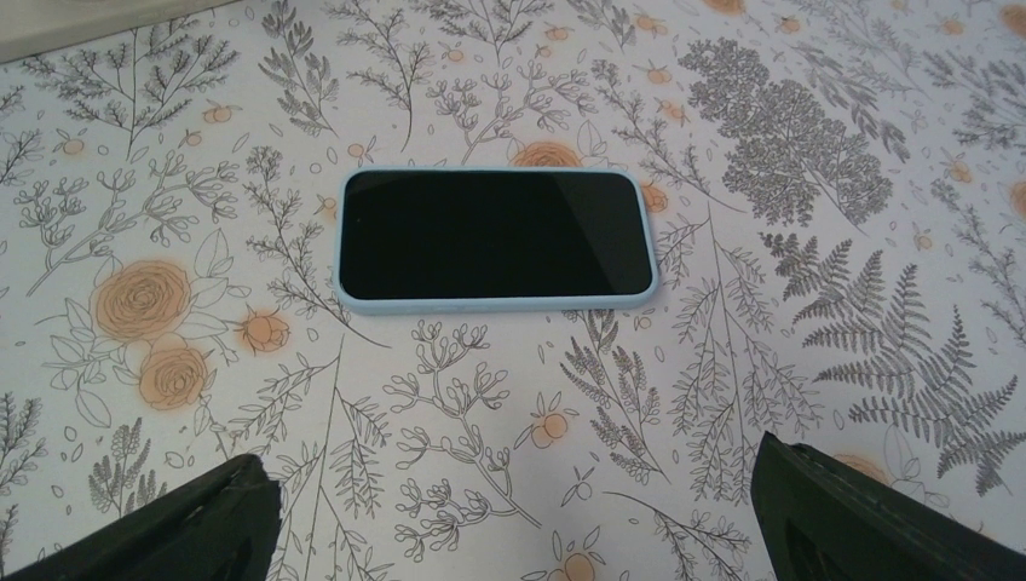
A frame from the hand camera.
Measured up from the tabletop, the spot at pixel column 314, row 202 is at 0 centimetres.
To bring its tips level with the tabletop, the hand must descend 13 centimetres.
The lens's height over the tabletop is 23 centimetres.
